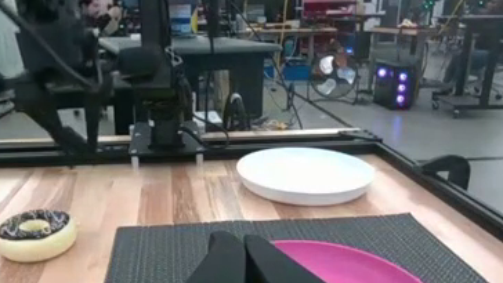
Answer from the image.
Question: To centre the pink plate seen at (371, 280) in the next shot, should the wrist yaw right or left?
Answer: right

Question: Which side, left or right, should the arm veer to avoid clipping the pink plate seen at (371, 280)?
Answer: left

